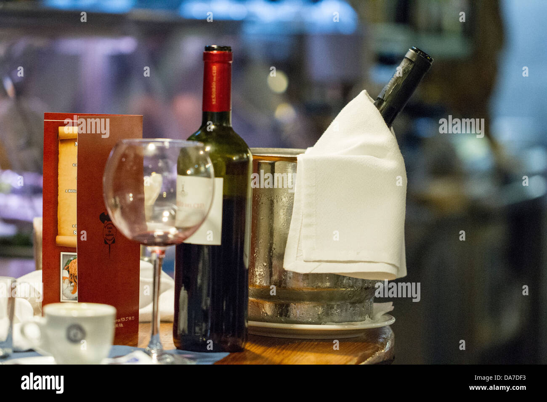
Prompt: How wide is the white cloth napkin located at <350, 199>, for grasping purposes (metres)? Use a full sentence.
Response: For the white cloth napkin located at <350, 199>, the width is 0.114 metres.

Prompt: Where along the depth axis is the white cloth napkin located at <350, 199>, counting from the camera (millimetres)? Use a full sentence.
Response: The distance from the camera to the white cloth napkin located at <350, 199> is 973 millimetres.

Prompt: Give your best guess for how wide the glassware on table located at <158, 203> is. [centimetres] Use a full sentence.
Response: Width-wise, the glassware on table located at <158, 203> comes in at 9.8 centimetres.

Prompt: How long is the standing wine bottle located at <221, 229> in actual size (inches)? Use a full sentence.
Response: Lengthwise, the standing wine bottle located at <221, 229> comes in at around 11.9 inches.

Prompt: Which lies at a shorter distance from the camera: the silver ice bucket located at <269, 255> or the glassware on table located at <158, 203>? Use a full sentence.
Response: Of the glassware on table located at <158, 203> and the silver ice bucket located at <269, 255>, the one nearer the lens is the glassware on table.

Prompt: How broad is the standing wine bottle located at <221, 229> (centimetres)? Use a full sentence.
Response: The standing wine bottle located at <221, 229> has a width of 7.1 centimetres.

